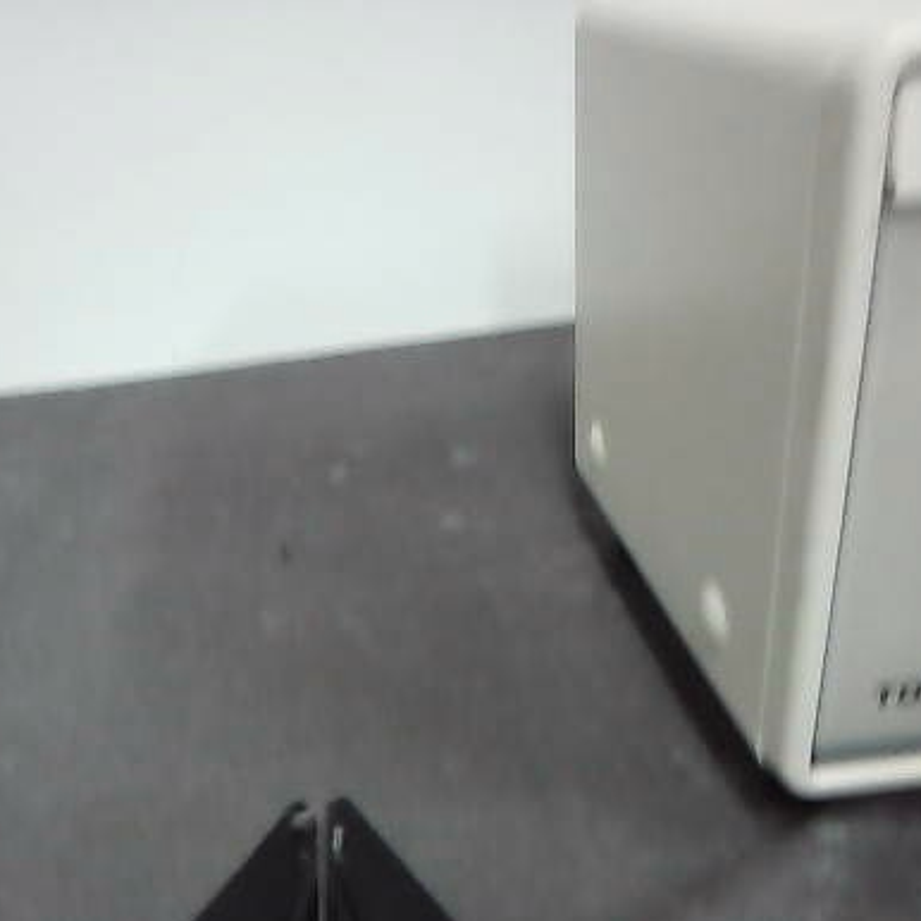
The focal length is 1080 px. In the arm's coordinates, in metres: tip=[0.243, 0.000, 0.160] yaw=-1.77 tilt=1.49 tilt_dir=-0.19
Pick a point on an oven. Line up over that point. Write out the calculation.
Oven: pixel (829, 380)
Where the gripper would land: below the picture
Error right in the picture ≈ 0.103 m
Error up in the picture ≈ 0.116 m
Picture right, in the arm's axes = (cos(yaw), sin(yaw)) = (cos(-1.77), sin(-1.77)) = (-0.198, -0.980)
Picture up, in the arm's axes = (-sin(yaw), cos(yaw)) = (0.980, -0.198)
Move = error right * picture right + error up * picture up = 0.103 * (-0.198, -0.980) + 0.116 * (0.980, -0.198) = (0.093, -0.124) m
Goal = tip + move = (0.243, 0.000) + (0.093, -0.124) = (0.336, -0.124) m
Distance to move = sqrt(0.093^2 + (-0.124)^2) = 0.155 m
Already lined up (within 0.02 m)? 0.155 >= 0.02, so no
